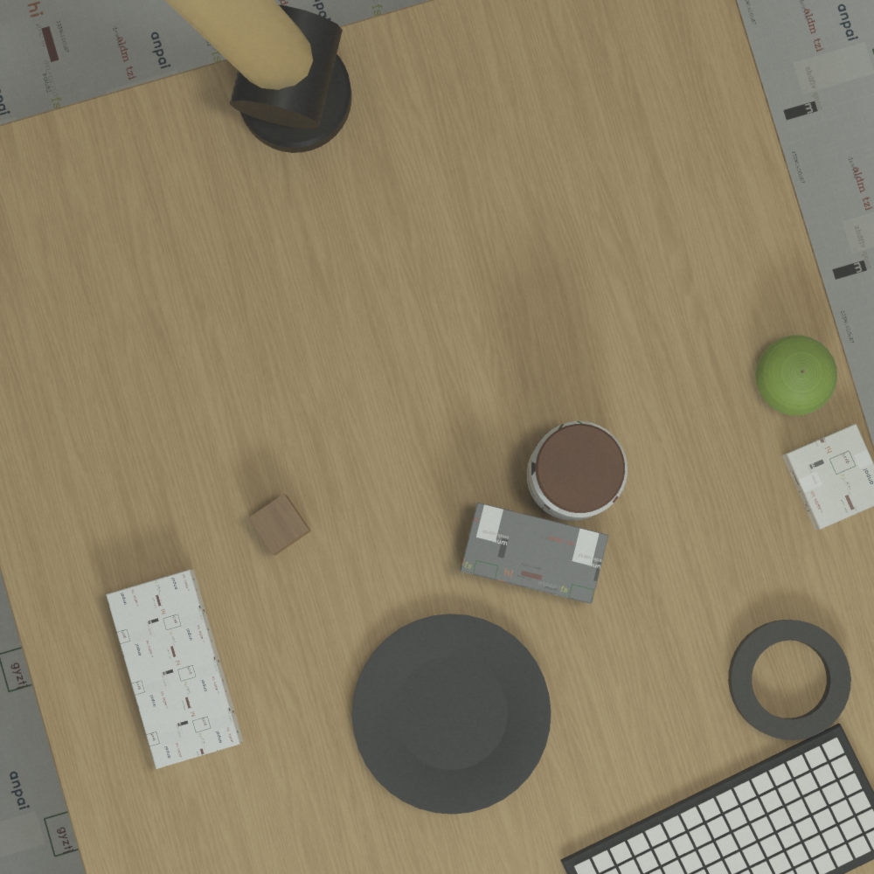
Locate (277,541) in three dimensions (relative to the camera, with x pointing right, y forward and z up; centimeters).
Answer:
(-15.3, 214.5, -10.0)

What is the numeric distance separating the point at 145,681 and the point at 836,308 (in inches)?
54.07

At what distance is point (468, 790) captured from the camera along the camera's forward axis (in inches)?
85.01

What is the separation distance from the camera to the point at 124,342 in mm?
2201

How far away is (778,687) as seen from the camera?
7.142 ft

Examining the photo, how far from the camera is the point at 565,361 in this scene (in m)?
2.20

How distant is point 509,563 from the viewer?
2.11 meters

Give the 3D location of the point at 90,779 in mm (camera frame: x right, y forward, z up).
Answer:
(-337, 2173, -332)

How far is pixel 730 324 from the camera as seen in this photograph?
7.219 ft

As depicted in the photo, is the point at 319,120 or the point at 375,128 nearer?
the point at 319,120

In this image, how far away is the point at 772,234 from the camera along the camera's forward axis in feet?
7.24

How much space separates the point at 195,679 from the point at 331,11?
1332 mm

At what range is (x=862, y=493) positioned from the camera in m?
2.16

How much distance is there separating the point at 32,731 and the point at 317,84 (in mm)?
1356

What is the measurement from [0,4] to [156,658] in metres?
1.37
